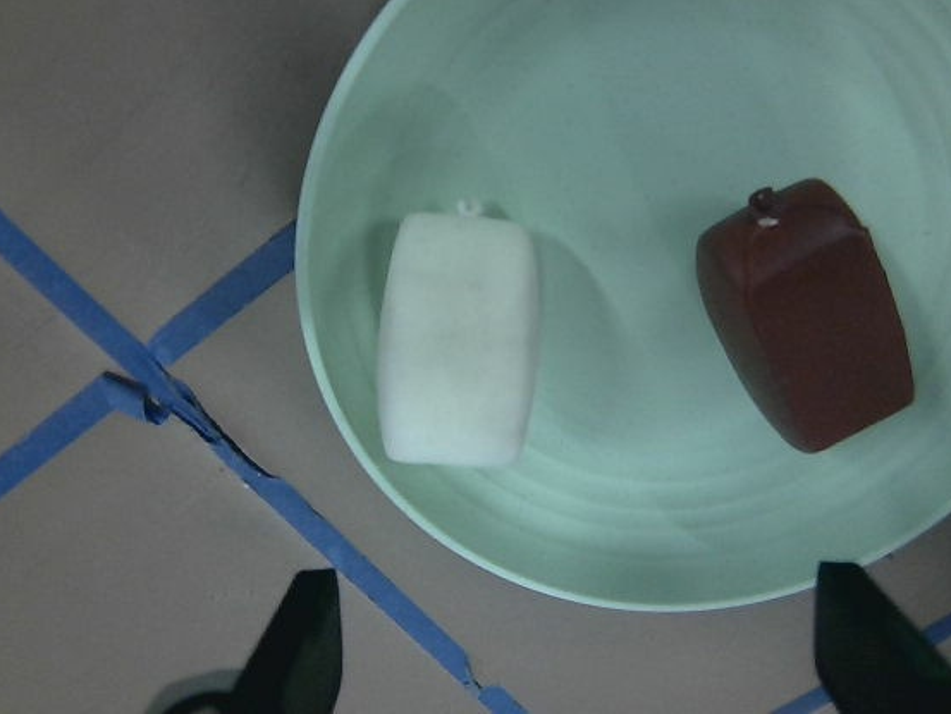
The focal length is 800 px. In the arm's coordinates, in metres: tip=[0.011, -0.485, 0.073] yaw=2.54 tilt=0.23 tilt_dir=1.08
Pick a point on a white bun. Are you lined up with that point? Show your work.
White bun: at (458, 338)
Going straight down, the gripper lands at: (547, 418)
Offset right in the picture ≈ -0.022 m
Offset up in the picture ≈ 0.041 m
Picture right, in the arm's axes = (cos(yaw), sin(yaw)) = (cos(2.54), sin(2.54)) = (-0.824, 0.566)
Picture up, in the arm's axes = (-sin(yaw), cos(yaw)) = (-0.566, -0.824)
Move = offset right × picture right + offset up × picture up = -0.022 × (-0.824, 0.566) + 0.041 × (-0.566, -0.824) = (-0.005, -0.046) m
Goal = tip + move = (0.011, -0.485) + (-0.005, -0.046) = (0.006, -0.531) m
Distance to move = √((-0.005)² + (-0.046)²) = 0.046 m
Lined up (within 0.02 m)? 0.046 ≥ 0.02, so no
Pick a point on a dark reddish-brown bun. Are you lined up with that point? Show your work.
Dark reddish-brown bun: at (809, 334)
Going straight down, the gripper lands at: (547, 418)
Offset right in the picture ≈ 0.056 m
Offset up in the picture ≈ 0.040 m
Picture right, in the arm's axes = (cos(yaw), sin(yaw)) = (cos(2.54), sin(2.54)) = (-0.824, 0.566)
Picture up, in the arm's axes = (-sin(yaw), cos(yaw)) = (-0.566, -0.824)
Move = offset right × picture right + offset up × picture up = 0.056 × (-0.824, 0.566) + 0.040 × (-0.566, -0.824) = (-0.069, -0.001) m
Goal = tip + move = (0.011, -0.485) + (-0.069, -0.001) = (-0.058, -0.486) m
Distance to move = √((-0.069)² + (-0.001)²) = 0.069 m
Lined up (within 0.02 m)? 0.069 ≥ 0.02, so no
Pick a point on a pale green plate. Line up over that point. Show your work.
Pale green plate: at (644, 95)
Going straight down, the gripper lands at: (547, 418)
Offset right in the picture ≈ 0.025 m
Offset up in the picture ≈ 0.089 m
Picture right, in the arm's axes = (cos(yaw), sin(yaw)) = (cos(2.54), sin(2.54)) = (-0.824, 0.566)
Picture up, in the arm's axes = (-sin(yaw), cos(yaw)) = (-0.566, -0.824)
Move = offset right × picture right + offset up × picture up = 0.025 × (-0.824, 0.566) + 0.089 × (-0.566, -0.824) = (-0.071, -0.059) m
Goal = tip + move = (0.011, -0.485) + (-0.071, -0.059) = (-0.060, -0.544) m
Distance to move = √((-0.071)² + (-0.059)²) = 0.092 m
Lined up to begin with (within 0.02 m)? 0.092 ≥ 0.02, so no
